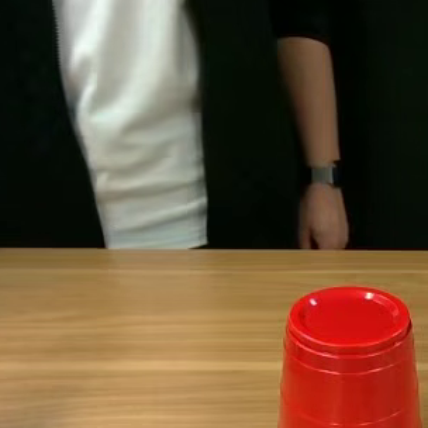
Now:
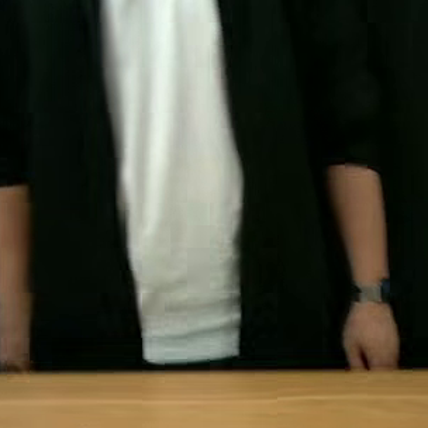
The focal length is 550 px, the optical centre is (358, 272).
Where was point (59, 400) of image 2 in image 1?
[73, 269]
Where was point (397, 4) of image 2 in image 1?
out of view
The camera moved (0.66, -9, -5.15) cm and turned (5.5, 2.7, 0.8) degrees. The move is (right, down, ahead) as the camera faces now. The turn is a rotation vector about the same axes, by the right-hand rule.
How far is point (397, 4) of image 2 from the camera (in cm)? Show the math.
Same point in image 1: out of view, so can't triangulate
Estimated depth ≈ 81.3 cm
